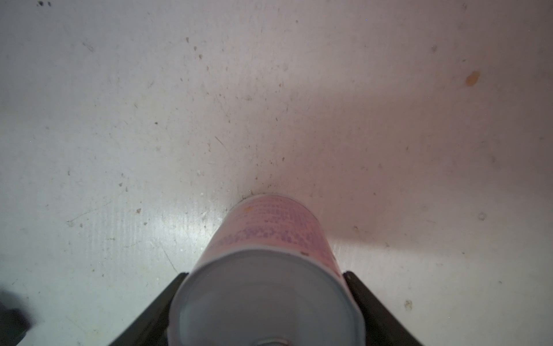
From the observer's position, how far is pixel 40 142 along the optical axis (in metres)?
0.133

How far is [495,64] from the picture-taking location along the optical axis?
0.105 m

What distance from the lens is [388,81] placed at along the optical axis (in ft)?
0.362

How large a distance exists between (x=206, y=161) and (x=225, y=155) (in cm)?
1.3

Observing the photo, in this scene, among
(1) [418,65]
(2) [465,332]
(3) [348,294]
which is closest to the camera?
(3) [348,294]

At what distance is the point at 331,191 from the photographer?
0.123 metres

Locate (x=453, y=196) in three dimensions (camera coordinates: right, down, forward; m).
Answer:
(0.115, 0.014, 0.118)

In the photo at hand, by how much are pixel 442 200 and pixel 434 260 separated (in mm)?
38

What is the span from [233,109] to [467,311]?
7.83 inches

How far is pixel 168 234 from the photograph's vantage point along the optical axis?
5.40 inches

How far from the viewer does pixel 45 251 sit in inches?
5.81

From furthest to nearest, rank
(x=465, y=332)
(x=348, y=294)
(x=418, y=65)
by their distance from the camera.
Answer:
(x=465, y=332)
(x=418, y=65)
(x=348, y=294)

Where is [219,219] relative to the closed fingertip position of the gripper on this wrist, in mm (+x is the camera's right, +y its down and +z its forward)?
(-30, -20, 38)

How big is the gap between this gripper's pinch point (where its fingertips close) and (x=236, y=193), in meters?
0.054

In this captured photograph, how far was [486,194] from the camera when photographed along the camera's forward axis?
117mm

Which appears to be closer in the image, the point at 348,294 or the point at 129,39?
the point at 348,294

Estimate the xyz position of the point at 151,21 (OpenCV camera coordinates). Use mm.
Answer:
(-67, -83, 114)

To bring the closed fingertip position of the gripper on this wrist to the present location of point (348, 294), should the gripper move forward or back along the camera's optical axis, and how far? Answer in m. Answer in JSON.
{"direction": "back", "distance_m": 0.025}

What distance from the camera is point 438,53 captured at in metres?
0.106

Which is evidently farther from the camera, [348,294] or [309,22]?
[309,22]

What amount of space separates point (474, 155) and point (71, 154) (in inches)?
10.06

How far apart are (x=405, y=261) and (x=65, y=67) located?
0.249m

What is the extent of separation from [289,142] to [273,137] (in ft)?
0.034

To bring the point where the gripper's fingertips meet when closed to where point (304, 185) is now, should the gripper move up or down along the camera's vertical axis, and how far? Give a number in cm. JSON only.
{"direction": "up", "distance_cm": 4.2}

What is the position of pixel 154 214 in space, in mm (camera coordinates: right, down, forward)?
(-77, 27, 135)

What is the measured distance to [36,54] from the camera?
12.3 centimetres
